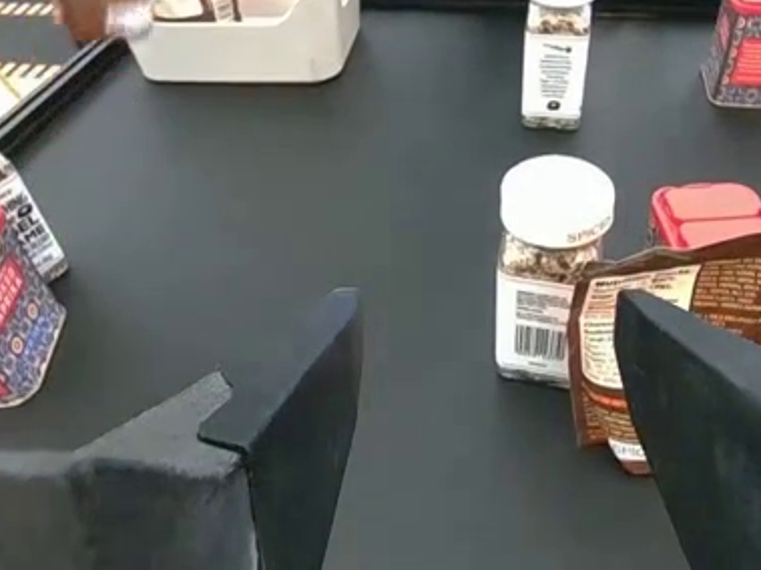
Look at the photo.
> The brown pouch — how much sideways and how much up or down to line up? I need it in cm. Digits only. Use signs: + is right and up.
(6, -8)
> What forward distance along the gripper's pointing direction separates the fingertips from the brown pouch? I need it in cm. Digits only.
12
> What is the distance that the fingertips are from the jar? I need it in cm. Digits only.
15
